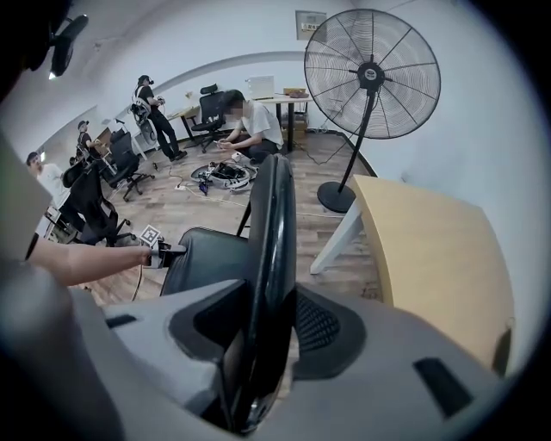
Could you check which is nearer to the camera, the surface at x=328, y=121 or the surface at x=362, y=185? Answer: the surface at x=362, y=185
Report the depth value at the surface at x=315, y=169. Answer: 155 cm
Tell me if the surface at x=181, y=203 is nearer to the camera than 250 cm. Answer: yes
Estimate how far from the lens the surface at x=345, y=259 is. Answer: 90 cm
